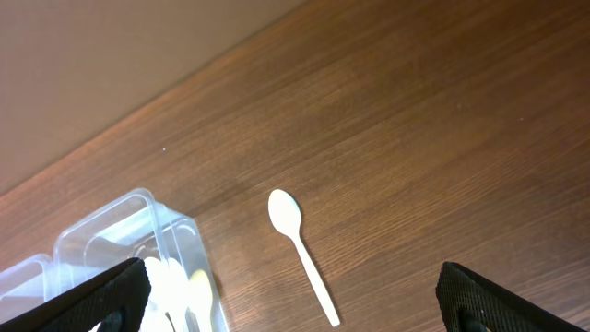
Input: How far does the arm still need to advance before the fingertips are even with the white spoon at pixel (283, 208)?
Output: 24.4 cm.
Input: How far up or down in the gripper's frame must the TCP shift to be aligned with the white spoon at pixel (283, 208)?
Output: 13.3 cm down.
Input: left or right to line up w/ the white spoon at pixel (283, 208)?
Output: Left.
